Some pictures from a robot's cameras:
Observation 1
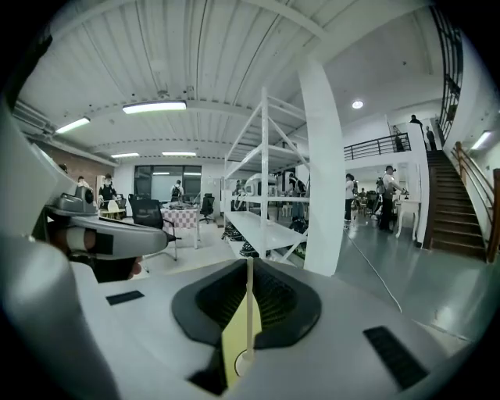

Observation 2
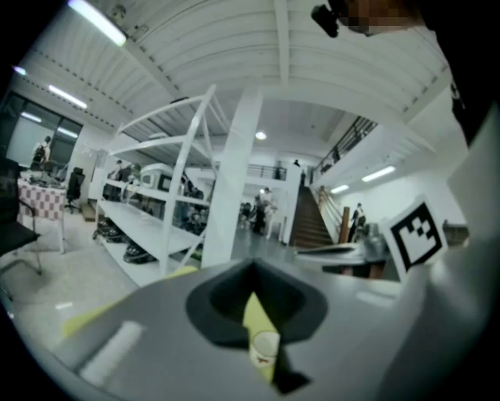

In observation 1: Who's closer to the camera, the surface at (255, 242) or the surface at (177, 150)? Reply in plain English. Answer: The surface at (255, 242) is the nearer one.
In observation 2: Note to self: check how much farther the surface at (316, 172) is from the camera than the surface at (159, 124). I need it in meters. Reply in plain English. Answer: Approximately 5.07 m.
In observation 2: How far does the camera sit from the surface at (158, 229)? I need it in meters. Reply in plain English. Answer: It's about 1.07 m away.
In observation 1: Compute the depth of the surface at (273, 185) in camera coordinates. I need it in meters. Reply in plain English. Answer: Looks like 1.24 m.
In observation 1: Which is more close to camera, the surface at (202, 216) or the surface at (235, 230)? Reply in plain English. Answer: Going with the surface at (235, 230).
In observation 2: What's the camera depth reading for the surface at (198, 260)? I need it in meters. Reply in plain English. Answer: The surface at (198, 260) sits about 1.21 m away.
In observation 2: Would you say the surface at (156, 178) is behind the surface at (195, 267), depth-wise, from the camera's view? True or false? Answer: False.
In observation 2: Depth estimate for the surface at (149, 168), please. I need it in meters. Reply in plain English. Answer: I'd say 0.83 m.
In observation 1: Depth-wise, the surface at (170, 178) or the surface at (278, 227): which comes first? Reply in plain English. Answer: The surface at (278, 227) is closest.
